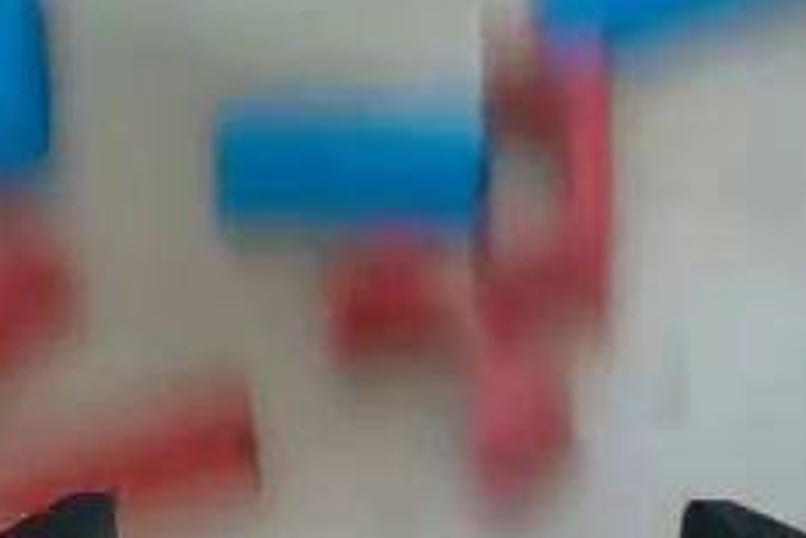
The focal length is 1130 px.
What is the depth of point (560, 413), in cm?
25.3
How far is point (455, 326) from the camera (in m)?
0.270
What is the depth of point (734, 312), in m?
0.273
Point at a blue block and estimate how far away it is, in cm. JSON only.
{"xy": [1, 40], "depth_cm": 36.1}
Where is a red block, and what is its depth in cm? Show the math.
Pixel: (172, 455)
Opposite edges: (108, 428), (127, 517)
Apparent size = √((127 - 108)² + (517 - 428)²) = 91 px
True size ≈ 2.5 cm
Distance = focal length · true size / apparent size = 1130 · 2.5 / 91 = 31.0 cm
